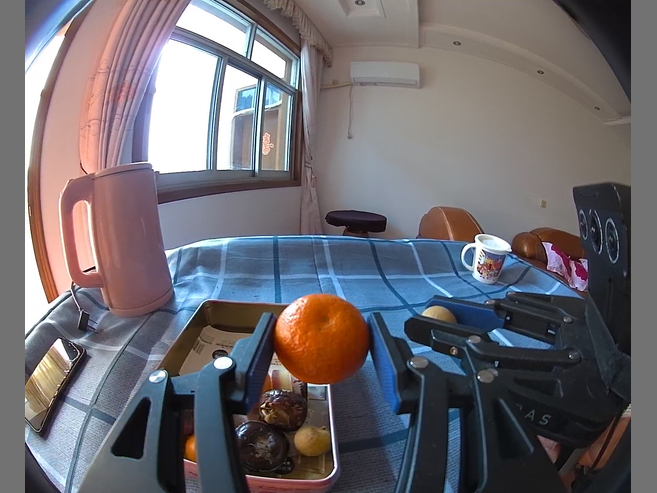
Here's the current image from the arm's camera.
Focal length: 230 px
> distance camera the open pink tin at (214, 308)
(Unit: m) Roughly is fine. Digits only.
0.3
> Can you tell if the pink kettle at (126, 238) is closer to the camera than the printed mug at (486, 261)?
yes
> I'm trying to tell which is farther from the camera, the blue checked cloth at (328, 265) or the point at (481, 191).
point at (481, 191)
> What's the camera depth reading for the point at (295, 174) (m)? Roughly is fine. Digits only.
2.3
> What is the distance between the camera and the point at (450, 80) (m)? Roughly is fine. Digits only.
1.7
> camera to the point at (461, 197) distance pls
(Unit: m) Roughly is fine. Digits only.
2.1
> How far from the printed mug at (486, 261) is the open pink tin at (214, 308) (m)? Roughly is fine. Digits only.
0.5
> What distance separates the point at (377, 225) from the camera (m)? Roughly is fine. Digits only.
2.1
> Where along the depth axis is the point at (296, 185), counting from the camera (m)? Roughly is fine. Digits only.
2.4
